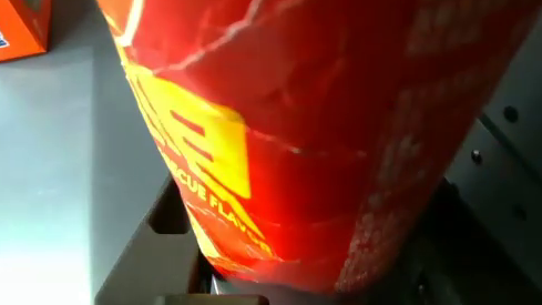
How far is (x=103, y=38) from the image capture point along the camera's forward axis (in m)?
0.268

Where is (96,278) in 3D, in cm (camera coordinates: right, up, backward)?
(-8.2, -5.9, -17.3)

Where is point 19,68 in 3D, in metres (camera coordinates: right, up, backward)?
(-0.177, 0.059, -0.251)

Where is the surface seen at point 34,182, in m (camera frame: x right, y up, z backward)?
(-0.131, -0.017, -0.202)

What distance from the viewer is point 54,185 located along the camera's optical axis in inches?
7.90

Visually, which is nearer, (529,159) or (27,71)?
(529,159)

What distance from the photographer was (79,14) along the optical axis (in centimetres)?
28.5

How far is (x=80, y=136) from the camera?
21.9 centimetres

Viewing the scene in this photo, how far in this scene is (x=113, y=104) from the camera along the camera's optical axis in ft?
0.763

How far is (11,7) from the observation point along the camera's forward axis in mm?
224

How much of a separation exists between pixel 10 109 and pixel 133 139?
0.088 m

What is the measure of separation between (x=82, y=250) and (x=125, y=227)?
0.87 inches

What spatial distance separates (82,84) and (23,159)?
0.061 m

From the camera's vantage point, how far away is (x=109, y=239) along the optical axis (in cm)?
18.4

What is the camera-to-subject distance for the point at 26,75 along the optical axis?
0.811 feet

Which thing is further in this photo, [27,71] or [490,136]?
[27,71]

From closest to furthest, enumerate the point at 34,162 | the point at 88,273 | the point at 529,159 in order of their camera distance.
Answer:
the point at 529,159 → the point at 88,273 → the point at 34,162

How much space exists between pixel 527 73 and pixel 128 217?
0.185 meters

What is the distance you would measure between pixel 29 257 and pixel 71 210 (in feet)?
0.092

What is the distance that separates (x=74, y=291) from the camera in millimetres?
170

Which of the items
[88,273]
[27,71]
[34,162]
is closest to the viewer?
[88,273]

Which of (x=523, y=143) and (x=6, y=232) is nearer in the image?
(x=523, y=143)

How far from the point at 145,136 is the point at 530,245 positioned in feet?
0.644
